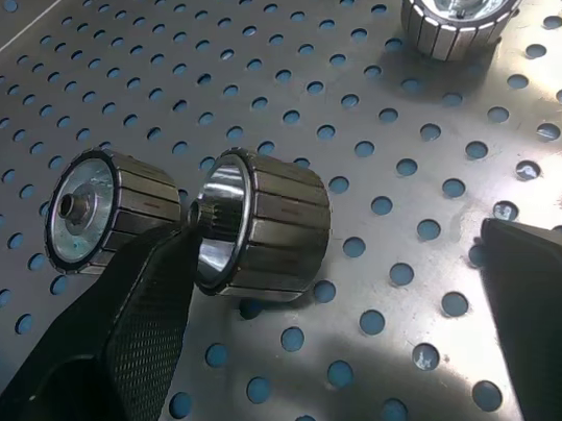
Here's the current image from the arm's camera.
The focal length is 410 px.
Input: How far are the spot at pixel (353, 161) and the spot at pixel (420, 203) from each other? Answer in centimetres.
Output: 2.5 centimetres.
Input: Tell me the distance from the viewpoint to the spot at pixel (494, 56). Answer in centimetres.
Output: 13.2 centimetres.
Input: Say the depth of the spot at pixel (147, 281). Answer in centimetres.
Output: 7.2 centimetres.
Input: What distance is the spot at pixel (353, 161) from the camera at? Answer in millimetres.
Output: 127 millimetres.
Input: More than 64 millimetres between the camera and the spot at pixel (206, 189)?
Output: Yes.
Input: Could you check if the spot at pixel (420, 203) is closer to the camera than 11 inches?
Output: Yes.
